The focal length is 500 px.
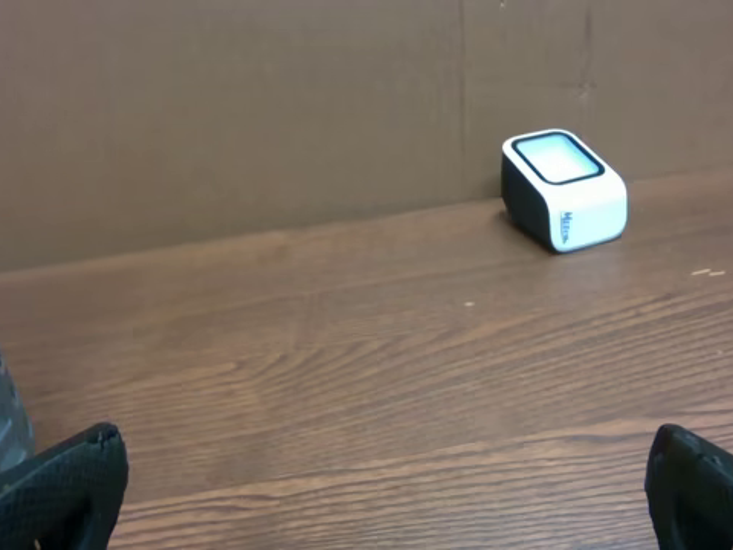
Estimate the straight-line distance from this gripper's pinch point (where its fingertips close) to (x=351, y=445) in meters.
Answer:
0.226

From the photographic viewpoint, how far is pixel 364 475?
0.947 ft

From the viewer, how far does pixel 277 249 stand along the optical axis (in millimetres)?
567

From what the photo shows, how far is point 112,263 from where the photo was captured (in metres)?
0.587

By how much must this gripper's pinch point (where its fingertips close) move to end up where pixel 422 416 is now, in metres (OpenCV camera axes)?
(0.035, 0.058, 0.228)

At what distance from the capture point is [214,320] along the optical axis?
17.91 inches

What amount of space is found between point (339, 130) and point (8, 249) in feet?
1.406

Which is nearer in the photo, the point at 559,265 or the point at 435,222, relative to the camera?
the point at 559,265

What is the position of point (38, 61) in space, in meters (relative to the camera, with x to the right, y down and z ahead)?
(-0.339, -0.220, 0.518)

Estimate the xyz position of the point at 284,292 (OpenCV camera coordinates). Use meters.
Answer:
(-0.078, 0.017, 0.481)

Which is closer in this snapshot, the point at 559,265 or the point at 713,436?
the point at 713,436

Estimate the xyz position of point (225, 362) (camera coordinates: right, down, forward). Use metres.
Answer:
(-0.112, 0.070, 0.398)

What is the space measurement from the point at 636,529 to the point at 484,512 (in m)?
0.074

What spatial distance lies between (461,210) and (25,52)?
0.497m

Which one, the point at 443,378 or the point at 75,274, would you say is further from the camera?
the point at 75,274

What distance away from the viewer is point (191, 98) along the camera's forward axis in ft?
1.787

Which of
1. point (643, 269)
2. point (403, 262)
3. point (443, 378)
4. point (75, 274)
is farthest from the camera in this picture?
point (75, 274)

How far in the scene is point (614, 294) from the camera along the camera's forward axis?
1.360 feet

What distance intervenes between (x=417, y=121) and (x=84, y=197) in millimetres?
400

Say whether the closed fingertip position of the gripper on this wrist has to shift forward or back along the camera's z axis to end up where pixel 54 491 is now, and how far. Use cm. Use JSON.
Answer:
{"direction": "back", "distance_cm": 1.8}

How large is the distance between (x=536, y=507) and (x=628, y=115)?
511 millimetres

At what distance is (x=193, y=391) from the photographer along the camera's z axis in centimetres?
37.1

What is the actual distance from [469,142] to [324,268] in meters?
0.237

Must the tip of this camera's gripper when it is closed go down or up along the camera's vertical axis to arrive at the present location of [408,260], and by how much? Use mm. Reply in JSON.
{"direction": "up", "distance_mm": 49}

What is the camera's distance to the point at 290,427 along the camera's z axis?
32.8cm

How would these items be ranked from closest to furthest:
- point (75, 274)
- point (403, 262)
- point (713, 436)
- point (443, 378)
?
1. point (713, 436)
2. point (443, 378)
3. point (403, 262)
4. point (75, 274)

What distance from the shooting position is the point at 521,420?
30.9cm
